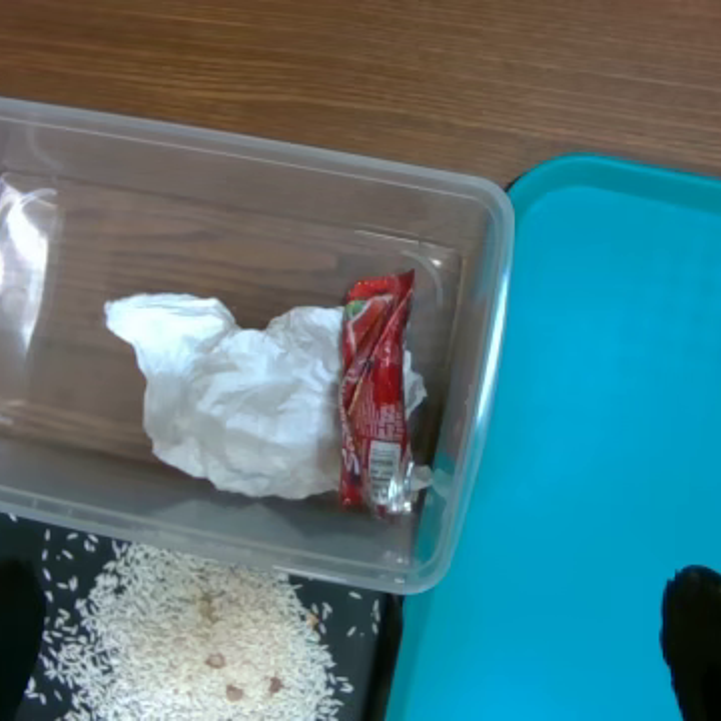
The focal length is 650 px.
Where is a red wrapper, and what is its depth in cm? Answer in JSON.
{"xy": [379, 299], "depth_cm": 36.0}
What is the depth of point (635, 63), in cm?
37.8
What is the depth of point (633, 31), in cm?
37.8
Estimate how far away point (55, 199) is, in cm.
39.9
